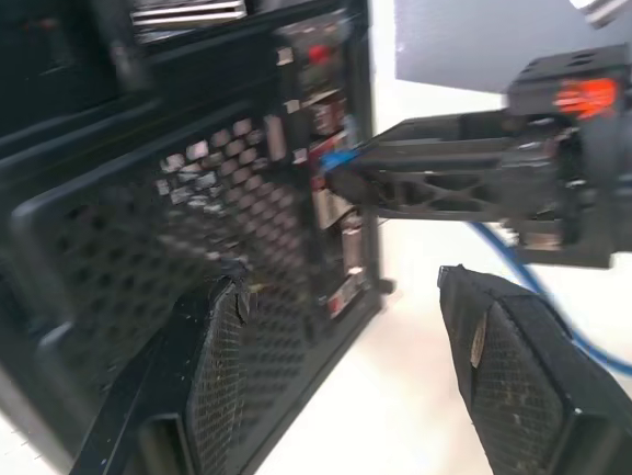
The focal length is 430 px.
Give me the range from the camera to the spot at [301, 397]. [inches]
It's about 9.2 inches away.
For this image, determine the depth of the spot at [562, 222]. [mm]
127 millimeters, roughly.
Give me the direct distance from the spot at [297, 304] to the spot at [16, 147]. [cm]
Looks like 14.0 centimeters.
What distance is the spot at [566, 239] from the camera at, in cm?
Close to 13.0 centimeters.
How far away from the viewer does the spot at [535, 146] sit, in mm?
It's about 121 millimeters away.
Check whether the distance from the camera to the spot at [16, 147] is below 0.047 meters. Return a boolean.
false
